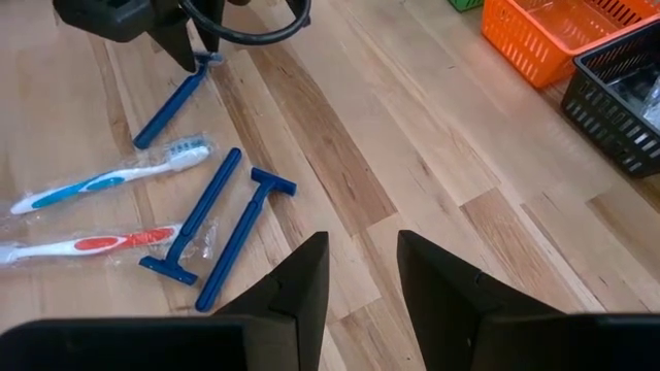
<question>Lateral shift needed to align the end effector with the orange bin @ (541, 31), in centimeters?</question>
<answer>Roughly 15.6 centimeters to the right.</answer>
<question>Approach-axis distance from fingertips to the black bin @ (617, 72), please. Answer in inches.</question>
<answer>8.8 inches ahead.</answer>
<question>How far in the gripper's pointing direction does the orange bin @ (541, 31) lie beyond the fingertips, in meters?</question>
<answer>0.201 meters in the pointing direction.</answer>
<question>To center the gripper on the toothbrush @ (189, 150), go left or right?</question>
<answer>My answer: left.</answer>
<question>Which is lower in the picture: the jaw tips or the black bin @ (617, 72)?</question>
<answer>The jaw tips are lower in the picture.</answer>
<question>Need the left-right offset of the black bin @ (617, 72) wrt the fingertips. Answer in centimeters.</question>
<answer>Around 24.5 centimeters to the right.</answer>
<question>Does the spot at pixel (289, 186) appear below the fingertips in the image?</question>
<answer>No.</answer>
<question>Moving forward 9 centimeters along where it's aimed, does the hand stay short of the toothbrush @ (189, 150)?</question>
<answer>yes</answer>
